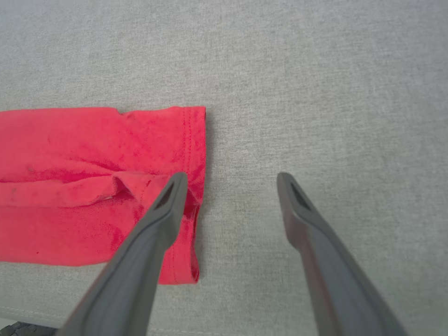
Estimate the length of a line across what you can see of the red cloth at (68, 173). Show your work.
Actual size ≈ 13.5 cm
Edge pixels: (68, 108), (68, 265)
Size in pixels = 265 − 108 = 157 px
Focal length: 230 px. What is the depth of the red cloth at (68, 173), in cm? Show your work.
Distance = focal length × actual size / size in pixels = 230 × 13.5 / 157 = 19.8 cm
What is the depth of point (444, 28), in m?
0.167
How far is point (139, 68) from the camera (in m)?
0.212
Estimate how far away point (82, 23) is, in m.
0.255
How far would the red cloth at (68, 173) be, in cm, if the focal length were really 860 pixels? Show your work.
Distance = focal length × actual size / size in pixels = 860 × 13.5 / 157 = 73.9 cm
